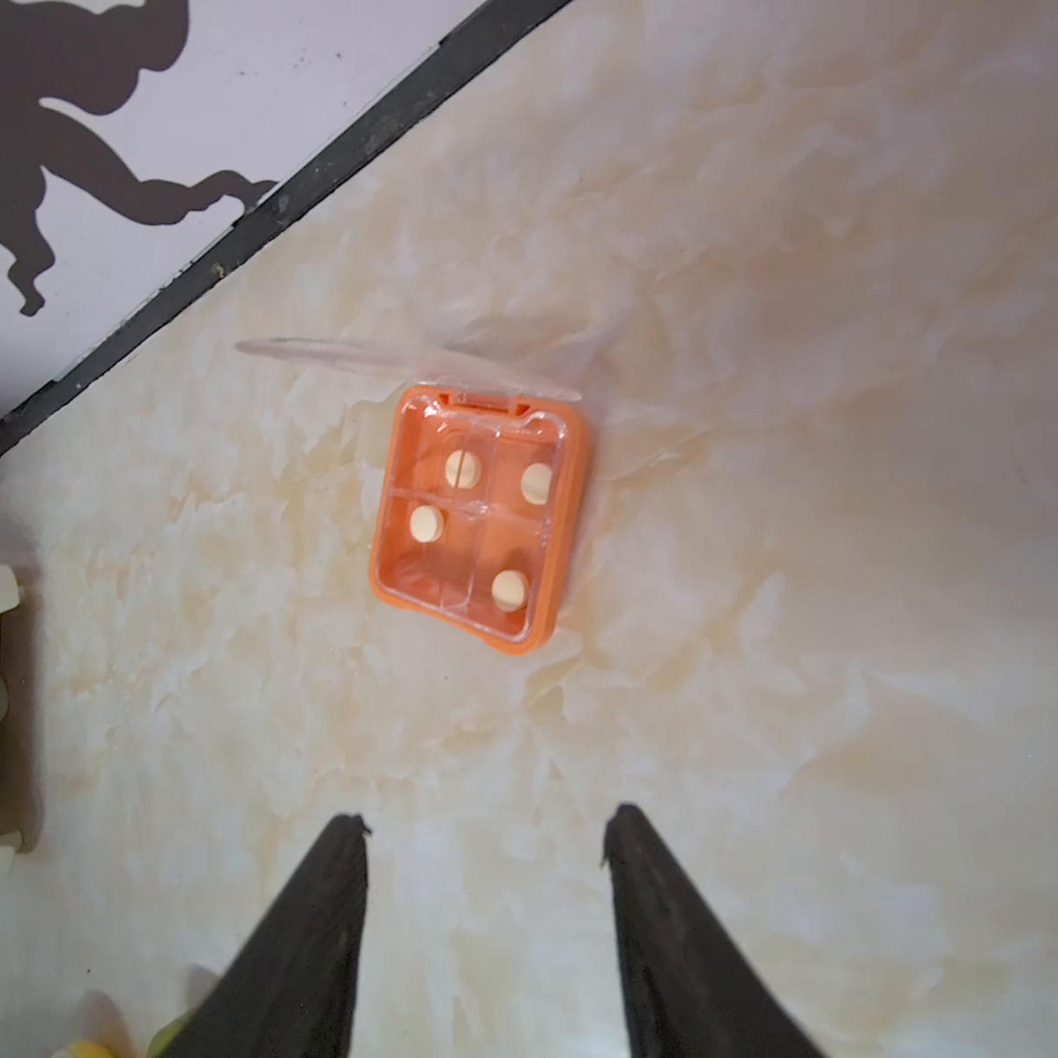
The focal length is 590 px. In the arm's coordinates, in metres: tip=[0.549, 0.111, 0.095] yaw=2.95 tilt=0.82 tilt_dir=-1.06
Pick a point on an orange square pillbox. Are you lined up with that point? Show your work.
Orange square pillbox: pixel (479, 526)
Spot straight below the gripper: (662, 755)
Gap right in the picture ≈ -0.050 m
Gap up in the picture ≈ 0.059 m
Picture right, in the arm's axes = (cos(yaw), sin(yaw)) = (cos(2.95), sin(2.95)) = (-0.982, 0.190)
Picture up, in the arm's axes = (-sin(yaw), cos(yaw)) = (-0.190, -0.982)
Move = gap right × picture right + gap up × picture up = -0.050 × (-0.982, 0.190) + 0.059 × (-0.190, -0.982) = (0.038, -0.067) m
Goal = tip + move = (0.549, 0.111) + (0.038, -0.067) = (0.587, 0.044) m
Distance to move = √(0.038² + (-0.067)²) = 0.077 m
Lined up (within 0.02 m)? 0.077 ≥ 0.02, so no
